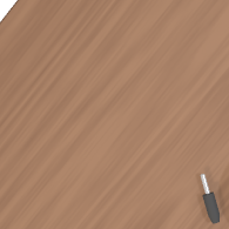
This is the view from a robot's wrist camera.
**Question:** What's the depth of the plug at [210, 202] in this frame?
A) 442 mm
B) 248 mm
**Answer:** A) 442 mm

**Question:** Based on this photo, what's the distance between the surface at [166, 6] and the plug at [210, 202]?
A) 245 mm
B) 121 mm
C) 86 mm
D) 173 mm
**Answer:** D) 173 mm

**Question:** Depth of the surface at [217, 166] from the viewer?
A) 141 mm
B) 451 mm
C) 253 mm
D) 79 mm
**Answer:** B) 451 mm

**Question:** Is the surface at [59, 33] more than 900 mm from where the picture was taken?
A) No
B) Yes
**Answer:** A) No

